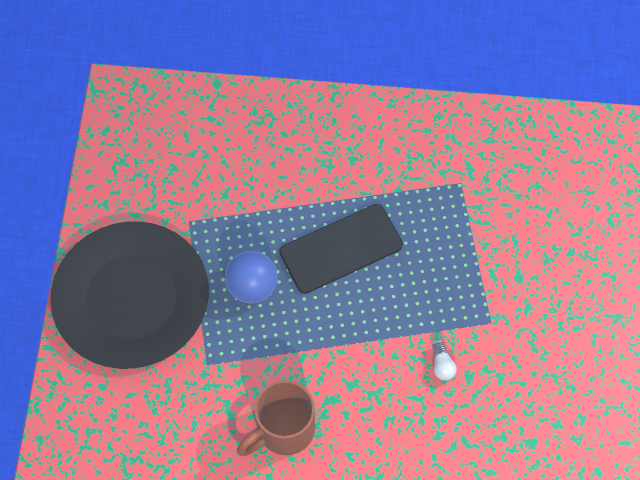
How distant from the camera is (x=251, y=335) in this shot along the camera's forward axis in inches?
67.95

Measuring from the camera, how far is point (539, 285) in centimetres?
175.1

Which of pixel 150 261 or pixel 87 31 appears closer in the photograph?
pixel 150 261

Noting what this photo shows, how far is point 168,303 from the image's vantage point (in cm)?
174.0

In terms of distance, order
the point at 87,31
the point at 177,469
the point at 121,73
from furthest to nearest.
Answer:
the point at 87,31 > the point at 121,73 > the point at 177,469

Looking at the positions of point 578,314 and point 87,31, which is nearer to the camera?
point 578,314

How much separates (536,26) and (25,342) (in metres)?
1.188

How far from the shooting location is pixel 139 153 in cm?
183.2

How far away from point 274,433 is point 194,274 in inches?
9.19

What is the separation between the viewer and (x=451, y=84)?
2695 millimetres

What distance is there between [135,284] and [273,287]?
0.603ft

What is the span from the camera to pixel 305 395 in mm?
1630

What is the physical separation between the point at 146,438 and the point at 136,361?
0.097 m

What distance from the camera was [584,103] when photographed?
185.8 centimetres

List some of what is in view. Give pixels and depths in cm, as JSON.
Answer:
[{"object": "phone", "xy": [340, 248], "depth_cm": 176.4}, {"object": "plate", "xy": [129, 295], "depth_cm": 174.5}]

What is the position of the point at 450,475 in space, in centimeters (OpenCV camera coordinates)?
(15.9, 28.7, 165.2)

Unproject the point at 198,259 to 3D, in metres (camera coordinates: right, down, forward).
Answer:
(-0.157, 0.025, 1.752)

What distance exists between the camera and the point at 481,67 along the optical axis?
8.892 feet
